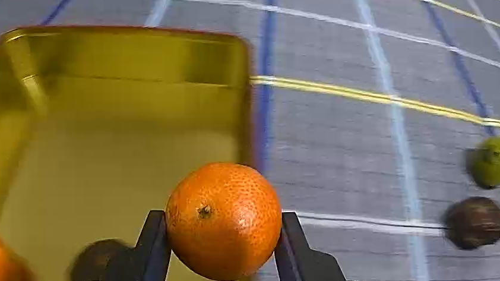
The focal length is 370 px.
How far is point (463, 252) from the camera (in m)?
0.188
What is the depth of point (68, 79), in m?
0.258
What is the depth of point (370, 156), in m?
0.235
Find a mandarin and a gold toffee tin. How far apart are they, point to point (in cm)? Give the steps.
Mandarin: at (222, 220), depth ≈ 9.7 cm
Gold toffee tin: at (125, 57), depth ≈ 24.4 cm
Offset across the image ≈ 9.9 cm
Depth offset = 24.4 - 9.7 = 14.7 cm
Distance = sqrt(offset across the image^2 + depth offset^2) = sqrt(9.9^2 + 14.7^2) = 17.7 cm
